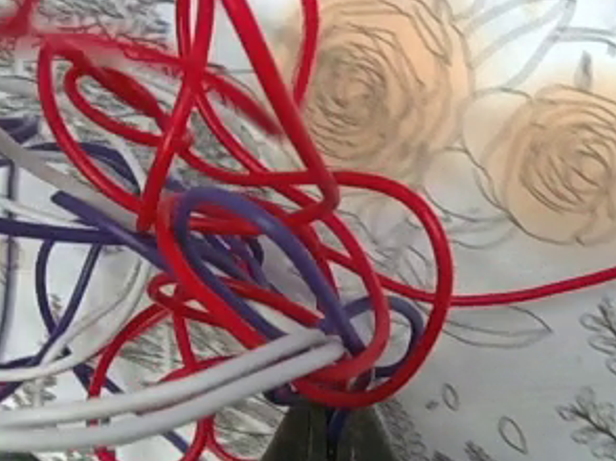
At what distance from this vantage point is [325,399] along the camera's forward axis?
0.431 ft

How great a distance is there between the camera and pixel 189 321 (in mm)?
164

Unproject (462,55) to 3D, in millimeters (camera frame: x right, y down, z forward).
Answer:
(27, -31, 148)

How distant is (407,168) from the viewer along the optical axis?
0.498 feet

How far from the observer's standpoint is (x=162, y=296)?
166 millimetres

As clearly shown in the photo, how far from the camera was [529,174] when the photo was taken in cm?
14.3

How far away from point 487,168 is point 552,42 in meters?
0.024

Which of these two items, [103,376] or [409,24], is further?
[103,376]

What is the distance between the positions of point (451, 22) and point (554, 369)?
0.064 m

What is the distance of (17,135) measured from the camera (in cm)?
17.8

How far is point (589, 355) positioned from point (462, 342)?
2.3 cm

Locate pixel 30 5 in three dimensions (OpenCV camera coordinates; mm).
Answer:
(-58, -47, 179)

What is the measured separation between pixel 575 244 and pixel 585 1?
1.59 inches

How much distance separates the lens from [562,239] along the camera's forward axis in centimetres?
14.1

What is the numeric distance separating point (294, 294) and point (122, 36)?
2.64 inches

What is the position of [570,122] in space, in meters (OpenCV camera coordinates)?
(0.045, -0.018, 0.140)

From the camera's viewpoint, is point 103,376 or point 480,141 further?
point 103,376

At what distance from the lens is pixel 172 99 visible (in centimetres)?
16.7

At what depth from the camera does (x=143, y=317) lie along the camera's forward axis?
17.1cm

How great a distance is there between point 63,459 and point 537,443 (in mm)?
108
